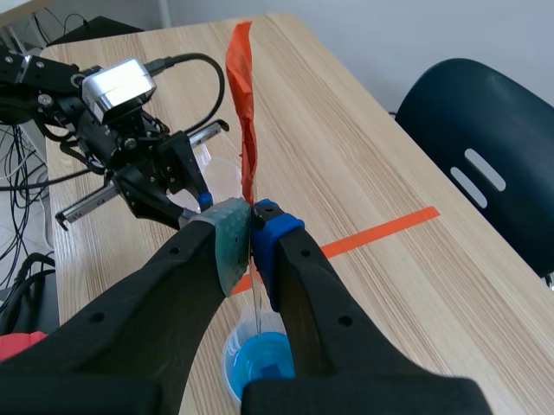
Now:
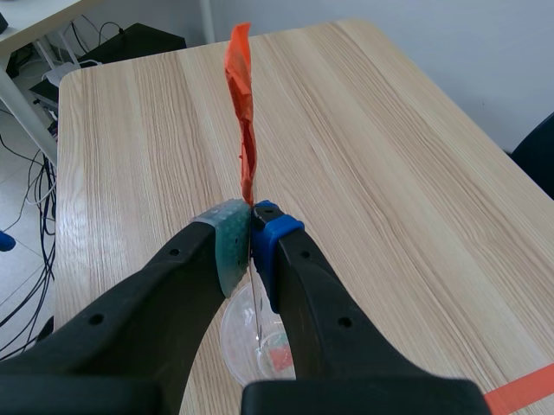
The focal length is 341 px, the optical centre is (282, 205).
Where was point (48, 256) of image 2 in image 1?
[19, 227]
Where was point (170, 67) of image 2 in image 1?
[132, 46]
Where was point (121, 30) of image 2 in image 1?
[85, 22]
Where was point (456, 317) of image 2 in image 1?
[331, 201]
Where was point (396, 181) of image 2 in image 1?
[300, 123]
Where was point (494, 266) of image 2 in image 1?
[361, 172]
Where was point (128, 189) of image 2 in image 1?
hidden
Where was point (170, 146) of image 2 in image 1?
hidden
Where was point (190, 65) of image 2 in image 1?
[149, 45]
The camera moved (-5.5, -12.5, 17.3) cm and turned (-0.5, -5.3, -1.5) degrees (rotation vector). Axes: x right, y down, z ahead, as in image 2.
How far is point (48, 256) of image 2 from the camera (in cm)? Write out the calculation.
Match in image 1: (19, 227)
Lens distortion: small
Corrected for the turn = (19, 227) rotated by (0.5, 5.3, 1.5) degrees = (66, 217)
Disparity in y = 217 - 256 = -39 px
Pixels from centre = 217 - 205 = 12 px
Depth = (focal length · move down - pixels from centre · move ahead) / disparity = (341 · (-12.5) - 12 · 17.3) / (-39) = (-4262.5 - 207.6) / (-39) = -4470.1 / (-39) = 114.6 cm
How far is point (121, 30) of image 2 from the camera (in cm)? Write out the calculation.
Match in image 1: (85, 22)
Lens distortion: small
Corrected for the turn = (85, 22) rotated by (0.5, 5.3, 1.5) degrees = (129, 22)
Disparity in x = 129 - 121 = 8 px, too small to triangulate
Depth by eye ≈ 119.5 cm
